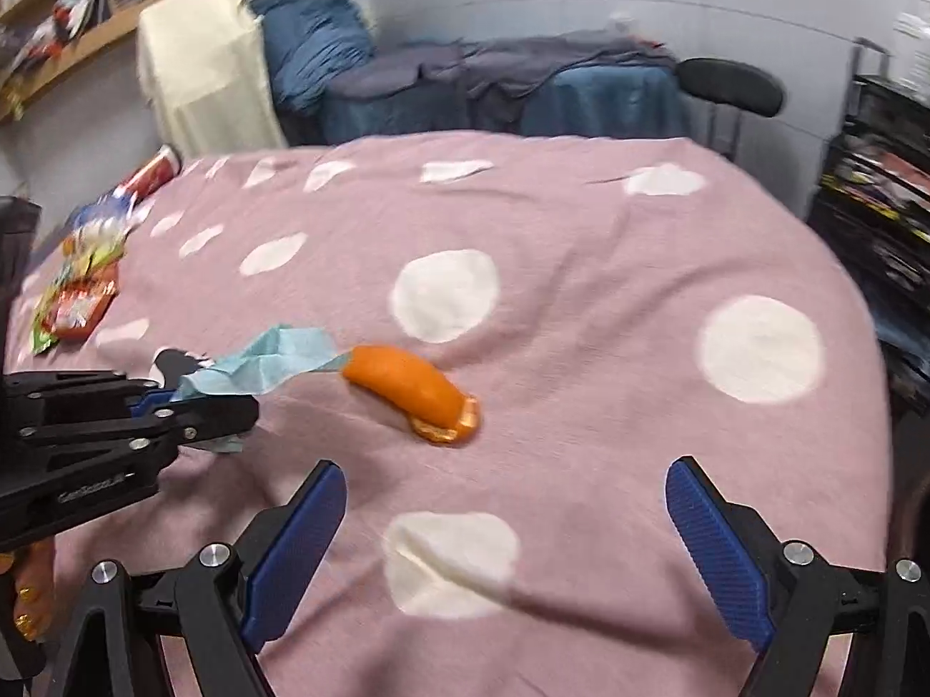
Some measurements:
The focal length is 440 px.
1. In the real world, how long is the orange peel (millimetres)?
Tip to tip, the orange peel measures about 83mm.
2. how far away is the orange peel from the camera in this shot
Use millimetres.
Looking through the camera, the orange peel is about 229mm away.
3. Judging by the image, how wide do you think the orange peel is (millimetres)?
The estimated width of the orange peel is 32mm.
